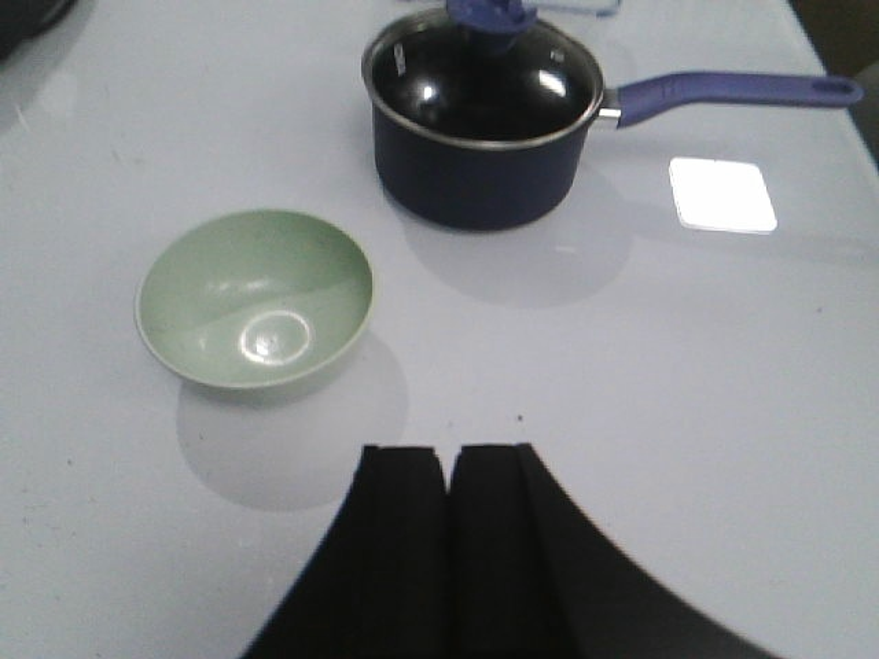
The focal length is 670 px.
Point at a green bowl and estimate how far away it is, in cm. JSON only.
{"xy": [257, 301], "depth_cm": 45.9}
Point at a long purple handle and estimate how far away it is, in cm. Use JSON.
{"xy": [651, 96], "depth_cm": 48.6}
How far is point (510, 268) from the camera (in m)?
0.489
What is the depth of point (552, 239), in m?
0.510
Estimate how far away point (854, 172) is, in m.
0.577
